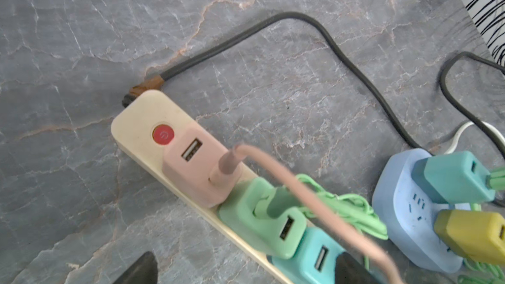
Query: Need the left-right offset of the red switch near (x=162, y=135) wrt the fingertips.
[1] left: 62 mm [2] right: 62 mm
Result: 1
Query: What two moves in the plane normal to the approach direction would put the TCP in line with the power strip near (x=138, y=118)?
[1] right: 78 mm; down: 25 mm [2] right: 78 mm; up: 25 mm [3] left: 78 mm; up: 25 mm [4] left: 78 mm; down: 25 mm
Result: 3
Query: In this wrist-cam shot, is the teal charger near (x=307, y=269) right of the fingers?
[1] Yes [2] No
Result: 1
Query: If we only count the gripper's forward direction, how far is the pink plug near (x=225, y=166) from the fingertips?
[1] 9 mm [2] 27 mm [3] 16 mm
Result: 2
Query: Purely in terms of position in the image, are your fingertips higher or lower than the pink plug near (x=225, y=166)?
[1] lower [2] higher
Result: 1
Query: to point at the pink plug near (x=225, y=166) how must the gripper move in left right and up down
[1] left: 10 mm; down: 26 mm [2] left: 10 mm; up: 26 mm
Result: 2
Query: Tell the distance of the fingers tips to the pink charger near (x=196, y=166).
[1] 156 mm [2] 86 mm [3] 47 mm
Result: 3
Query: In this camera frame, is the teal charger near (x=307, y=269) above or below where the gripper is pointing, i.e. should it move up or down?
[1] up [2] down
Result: 2
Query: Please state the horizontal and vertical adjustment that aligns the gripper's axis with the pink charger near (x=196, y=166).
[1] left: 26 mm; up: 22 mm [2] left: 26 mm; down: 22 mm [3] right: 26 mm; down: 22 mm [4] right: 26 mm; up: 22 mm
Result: 1
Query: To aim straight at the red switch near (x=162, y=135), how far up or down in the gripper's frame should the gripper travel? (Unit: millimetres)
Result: Up: 14 mm
